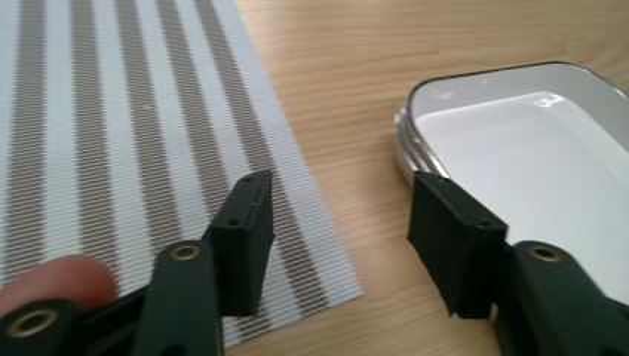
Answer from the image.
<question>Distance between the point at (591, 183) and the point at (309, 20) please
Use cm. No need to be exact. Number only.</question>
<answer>20</answer>
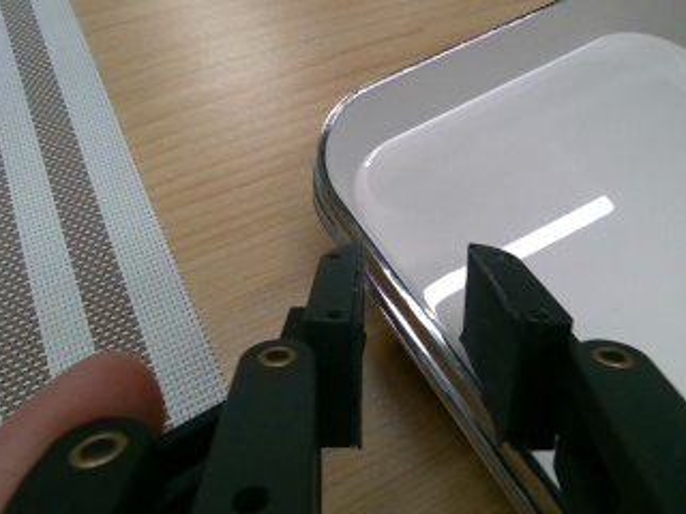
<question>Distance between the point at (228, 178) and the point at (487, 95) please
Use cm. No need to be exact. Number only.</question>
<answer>10</answer>
